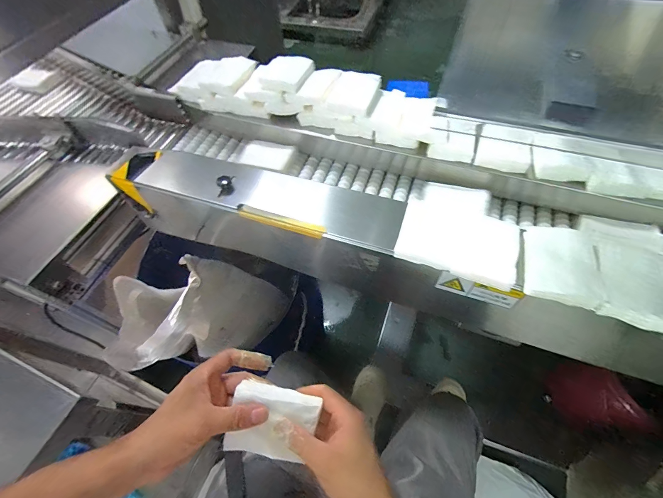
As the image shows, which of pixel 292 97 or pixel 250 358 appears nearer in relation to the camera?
pixel 250 358

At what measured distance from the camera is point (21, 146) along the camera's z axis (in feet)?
2.31

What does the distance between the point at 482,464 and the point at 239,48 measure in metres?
1.47

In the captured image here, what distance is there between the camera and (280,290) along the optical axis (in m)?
1.00

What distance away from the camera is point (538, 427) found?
99.8 centimetres

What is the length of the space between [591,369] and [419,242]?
0.89 metres

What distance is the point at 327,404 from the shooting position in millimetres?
370

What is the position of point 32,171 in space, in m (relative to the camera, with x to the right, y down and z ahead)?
(-0.575, -0.148, 0.606)

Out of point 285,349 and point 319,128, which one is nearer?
point 319,128

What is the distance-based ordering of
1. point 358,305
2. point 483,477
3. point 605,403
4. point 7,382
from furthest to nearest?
point 358,305, point 483,477, point 605,403, point 7,382

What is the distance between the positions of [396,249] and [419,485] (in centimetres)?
35.6

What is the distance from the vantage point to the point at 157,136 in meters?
0.70

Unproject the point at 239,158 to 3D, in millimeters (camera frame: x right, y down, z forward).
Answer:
(-185, -182, 635)

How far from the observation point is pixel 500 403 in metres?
1.10

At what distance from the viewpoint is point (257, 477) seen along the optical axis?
19.38 inches

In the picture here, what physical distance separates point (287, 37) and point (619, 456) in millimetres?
2942

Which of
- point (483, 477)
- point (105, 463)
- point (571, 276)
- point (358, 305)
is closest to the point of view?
point (105, 463)

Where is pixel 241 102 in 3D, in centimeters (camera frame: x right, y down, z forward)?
(-17.3, -28.1, 60.4)

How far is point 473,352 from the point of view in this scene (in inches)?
47.28

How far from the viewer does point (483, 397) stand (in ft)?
3.75

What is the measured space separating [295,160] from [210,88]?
20.9cm

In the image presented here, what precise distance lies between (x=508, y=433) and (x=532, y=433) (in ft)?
0.25

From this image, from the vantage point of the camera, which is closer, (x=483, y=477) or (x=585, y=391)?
(x=585, y=391)
